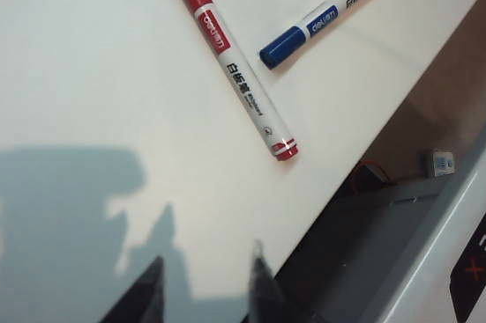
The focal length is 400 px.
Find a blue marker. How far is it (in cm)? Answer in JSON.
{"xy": [278, 50], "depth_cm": 26.5}
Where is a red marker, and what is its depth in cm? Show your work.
Pixel: (281, 144)
Opposite edges: (222, 68), (243, 56)
Span in the image = sqrt((243 - 222)**2 + (68 - 56)**2) = 24 px
Real span ~ 1.6 cm
Depth = focal length * real span / span in the image = 400 * 1.6 / 24 = 26.7 cm
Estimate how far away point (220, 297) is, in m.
0.24
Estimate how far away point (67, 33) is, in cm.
24.6
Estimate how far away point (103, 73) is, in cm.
24.6
